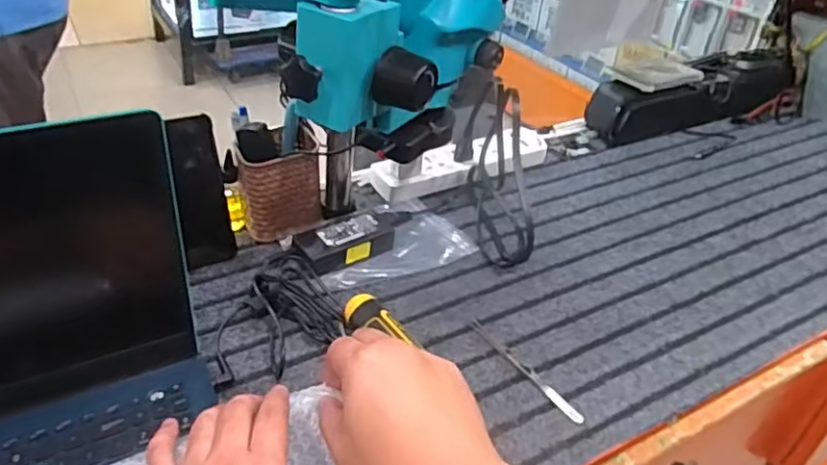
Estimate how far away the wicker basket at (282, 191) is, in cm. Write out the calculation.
Edge pixels: (235, 141), (256, 243)
True size across the line of sight ≈ 11.9 cm
Size in the image = √((256 - 235)² + (243 - 141)²) = 104 px
Focal length ≈ 630 px
Depth = focal length × true size / size in the image = 630 × 11.9 / 104 = 72.1 cm
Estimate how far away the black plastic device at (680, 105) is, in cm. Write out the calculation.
Edge pixels: (584, 119), (794, 69)
True size across the line of sight ≈ 34.9 cm
Size in the image = √((794 - 584)² + (119 - 69)²) = 216 px
Depth = focal length × true size / size in the image = 630 × 34.9 / 216 = 101.8 cm
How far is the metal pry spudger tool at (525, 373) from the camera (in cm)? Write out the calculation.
Edge pixels: (472, 322), (584, 425)
True size across the line of sight ≈ 14.2 cm
Size in the image = √((584 - 472)² + (425 - 322)²) = 152 px
Depth = focal length × true size / size in the image = 630 × 14.2 / 152 = 58.9 cm
